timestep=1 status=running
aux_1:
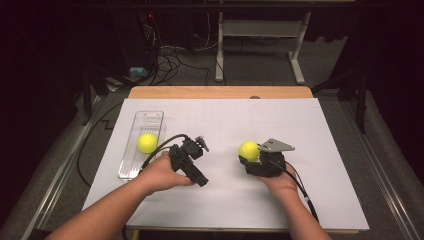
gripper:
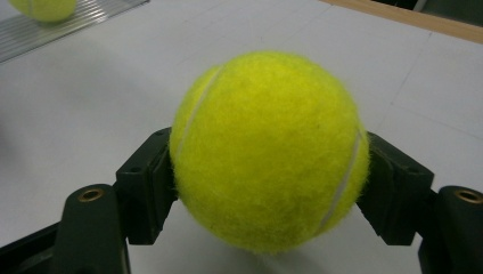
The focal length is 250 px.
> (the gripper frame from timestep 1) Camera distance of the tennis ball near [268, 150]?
4.9 cm
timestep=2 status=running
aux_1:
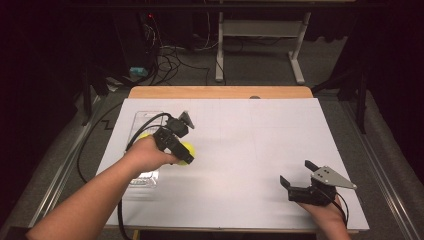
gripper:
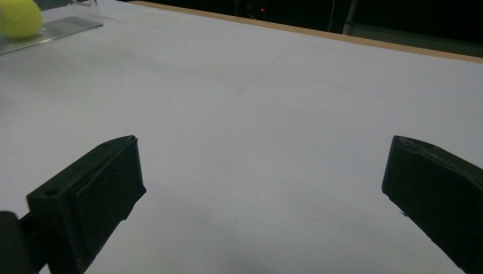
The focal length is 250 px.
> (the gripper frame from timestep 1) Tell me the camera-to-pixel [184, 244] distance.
13.0 cm
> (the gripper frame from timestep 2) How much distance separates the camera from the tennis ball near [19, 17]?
33.7 cm
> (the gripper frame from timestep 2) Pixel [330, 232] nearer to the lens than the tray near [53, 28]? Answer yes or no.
Yes
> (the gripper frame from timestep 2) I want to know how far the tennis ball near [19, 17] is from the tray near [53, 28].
4.1 cm
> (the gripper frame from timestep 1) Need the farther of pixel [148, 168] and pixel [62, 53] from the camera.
Pixel [62, 53]
